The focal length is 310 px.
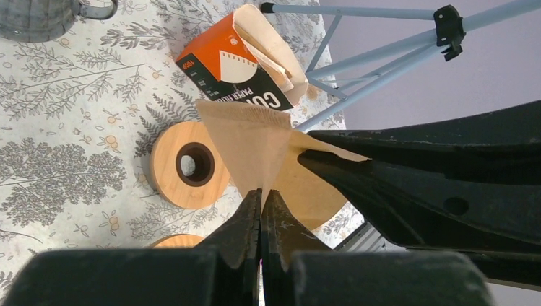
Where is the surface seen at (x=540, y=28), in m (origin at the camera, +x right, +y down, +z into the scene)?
(0.482, -0.222, 0.553)

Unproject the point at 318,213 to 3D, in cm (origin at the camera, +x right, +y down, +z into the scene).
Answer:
(2.7, 3.5, 17.9)

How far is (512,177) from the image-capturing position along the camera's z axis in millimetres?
127

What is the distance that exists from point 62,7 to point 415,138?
33.8cm

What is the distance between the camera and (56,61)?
0.34 meters

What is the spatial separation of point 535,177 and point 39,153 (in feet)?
1.30

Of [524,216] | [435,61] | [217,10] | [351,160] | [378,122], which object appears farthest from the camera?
[378,122]

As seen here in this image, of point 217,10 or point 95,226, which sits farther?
point 217,10

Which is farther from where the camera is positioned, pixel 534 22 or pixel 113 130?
pixel 534 22

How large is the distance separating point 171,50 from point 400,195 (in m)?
0.40

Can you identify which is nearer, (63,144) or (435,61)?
(63,144)

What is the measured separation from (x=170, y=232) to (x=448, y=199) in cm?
36.7

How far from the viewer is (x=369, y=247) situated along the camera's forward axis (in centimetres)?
79.6

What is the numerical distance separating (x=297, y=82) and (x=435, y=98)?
0.41m

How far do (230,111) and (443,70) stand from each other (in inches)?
26.42

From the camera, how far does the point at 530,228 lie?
3.94 inches

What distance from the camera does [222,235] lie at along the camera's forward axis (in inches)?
3.41

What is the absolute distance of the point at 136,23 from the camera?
1.340 feet

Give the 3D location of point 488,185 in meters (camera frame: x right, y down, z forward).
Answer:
(0.083, 0.012, 0.117)

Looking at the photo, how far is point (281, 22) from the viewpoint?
0.63 meters

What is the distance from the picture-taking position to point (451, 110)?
67.6 cm

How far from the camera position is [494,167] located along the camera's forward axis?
133mm

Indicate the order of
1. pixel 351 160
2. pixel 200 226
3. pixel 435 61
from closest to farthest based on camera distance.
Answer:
pixel 351 160, pixel 200 226, pixel 435 61
